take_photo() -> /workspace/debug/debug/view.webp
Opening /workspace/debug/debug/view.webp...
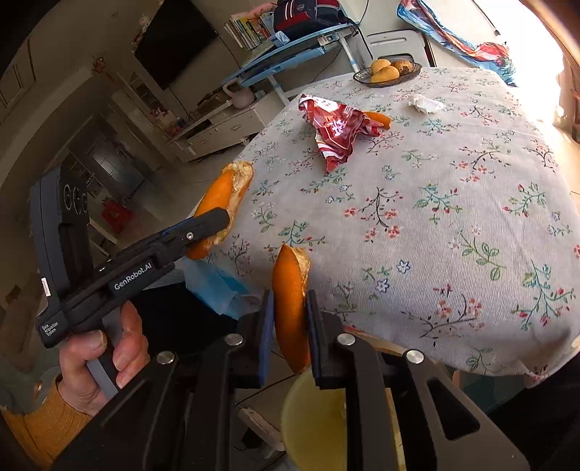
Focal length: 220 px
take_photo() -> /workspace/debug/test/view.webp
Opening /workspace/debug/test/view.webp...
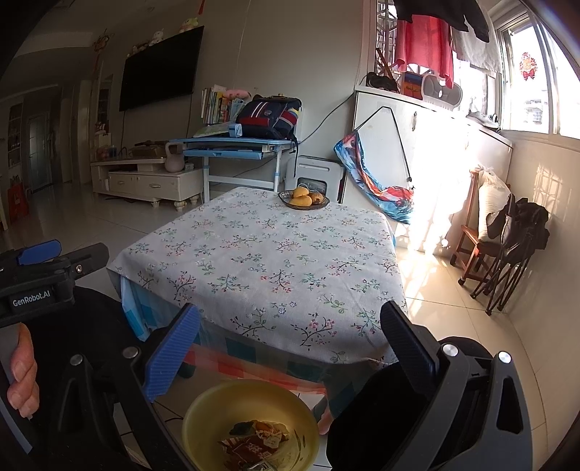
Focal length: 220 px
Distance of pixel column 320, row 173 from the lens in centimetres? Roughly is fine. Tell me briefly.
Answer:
It's 134 centimeters away.
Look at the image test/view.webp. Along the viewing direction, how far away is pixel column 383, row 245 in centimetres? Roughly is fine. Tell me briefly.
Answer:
Roughly 45 centimeters from the viewpoint.
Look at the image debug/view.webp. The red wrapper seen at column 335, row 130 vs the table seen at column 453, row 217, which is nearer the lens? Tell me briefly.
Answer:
The table, I think.
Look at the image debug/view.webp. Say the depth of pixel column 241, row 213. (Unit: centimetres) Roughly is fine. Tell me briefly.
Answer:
Estimated at 26 centimeters.
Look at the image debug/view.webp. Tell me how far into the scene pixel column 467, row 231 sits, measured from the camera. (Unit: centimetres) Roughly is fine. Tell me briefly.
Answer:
It's 11 centimeters away.
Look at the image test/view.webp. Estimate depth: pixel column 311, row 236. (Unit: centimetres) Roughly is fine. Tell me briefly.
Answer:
It's 47 centimeters away.
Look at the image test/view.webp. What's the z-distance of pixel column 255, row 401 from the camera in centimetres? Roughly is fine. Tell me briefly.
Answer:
Estimated at 36 centimeters.
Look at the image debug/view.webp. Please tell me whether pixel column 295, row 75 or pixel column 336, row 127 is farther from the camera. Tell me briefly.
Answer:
Probably pixel column 295, row 75.
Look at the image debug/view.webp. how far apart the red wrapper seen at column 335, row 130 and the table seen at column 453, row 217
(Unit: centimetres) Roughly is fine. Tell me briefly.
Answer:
Just about 17 centimeters.
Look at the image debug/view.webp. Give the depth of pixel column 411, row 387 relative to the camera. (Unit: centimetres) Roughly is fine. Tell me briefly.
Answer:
Its depth is about 5 centimeters.
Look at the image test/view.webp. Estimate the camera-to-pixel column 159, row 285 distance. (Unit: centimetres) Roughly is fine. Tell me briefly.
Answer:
Roughly 31 centimeters from the viewpoint.
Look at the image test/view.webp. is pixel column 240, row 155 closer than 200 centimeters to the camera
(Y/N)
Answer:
Y
